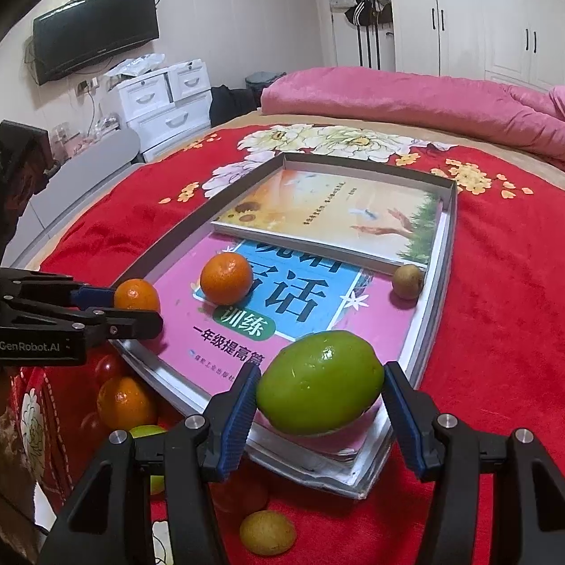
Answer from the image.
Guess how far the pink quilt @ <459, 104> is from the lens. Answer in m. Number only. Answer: 0.458
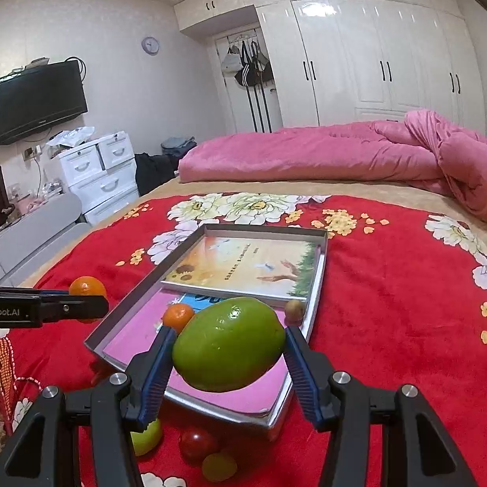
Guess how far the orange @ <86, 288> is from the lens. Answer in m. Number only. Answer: 0.181
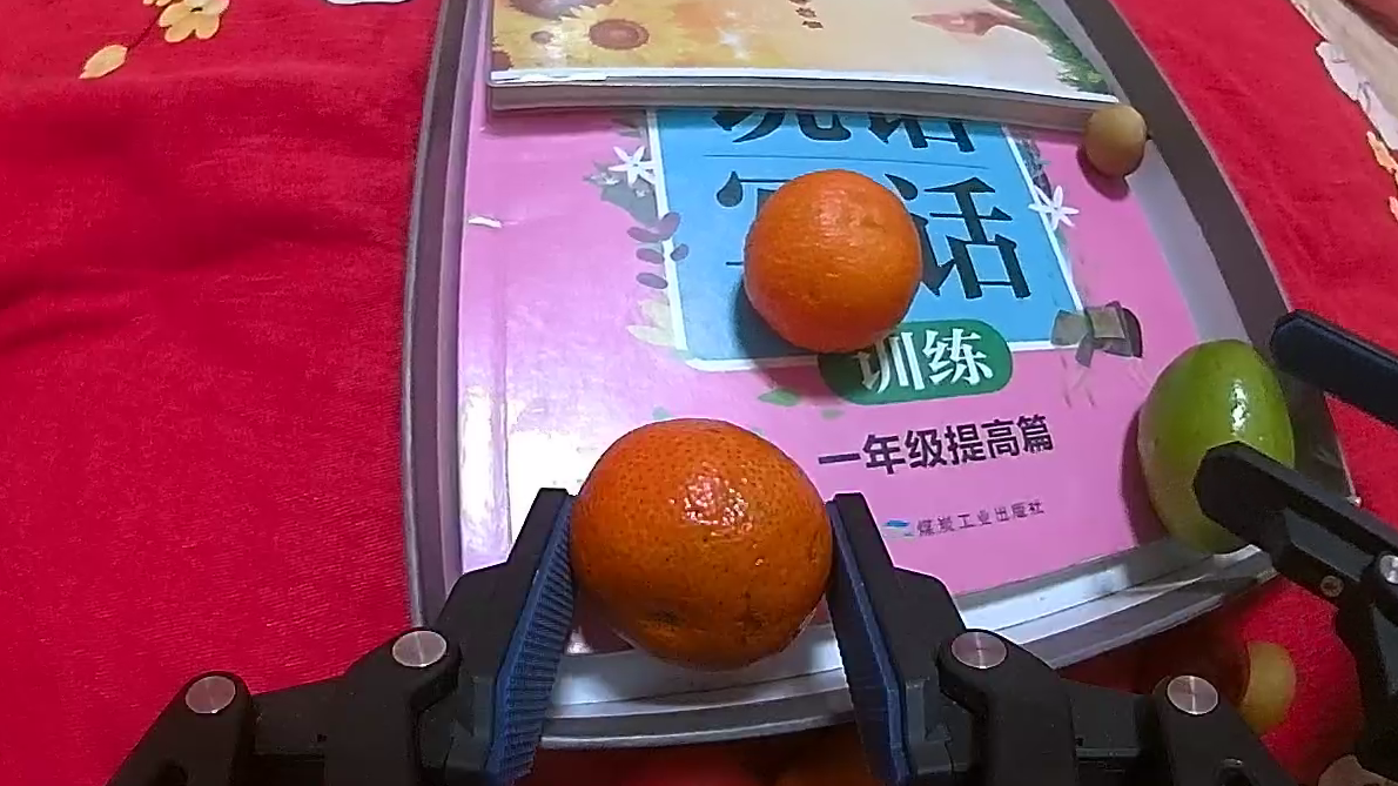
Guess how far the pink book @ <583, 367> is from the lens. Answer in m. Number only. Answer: 0.150
